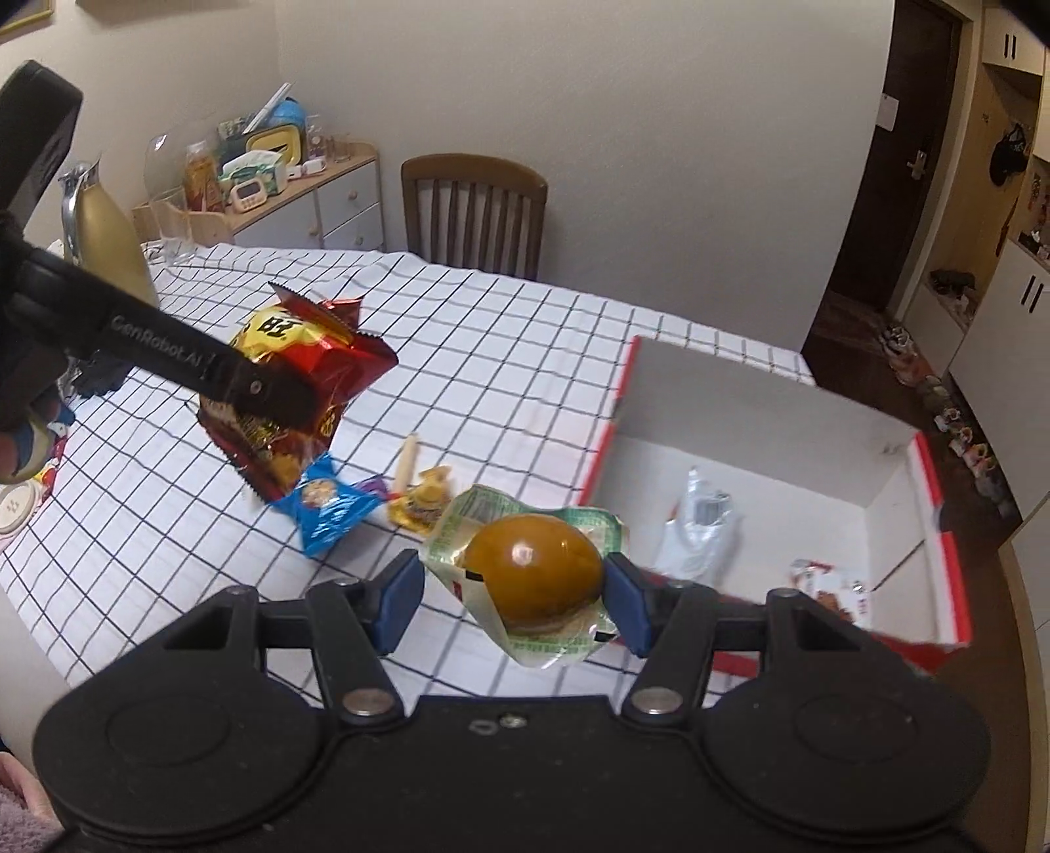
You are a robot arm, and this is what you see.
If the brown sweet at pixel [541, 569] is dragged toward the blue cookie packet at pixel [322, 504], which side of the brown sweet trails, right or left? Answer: Right
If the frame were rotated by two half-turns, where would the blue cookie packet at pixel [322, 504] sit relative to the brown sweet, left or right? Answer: Left
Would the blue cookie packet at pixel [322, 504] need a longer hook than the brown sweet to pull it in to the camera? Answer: Yes
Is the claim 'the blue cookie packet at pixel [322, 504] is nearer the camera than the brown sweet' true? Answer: No
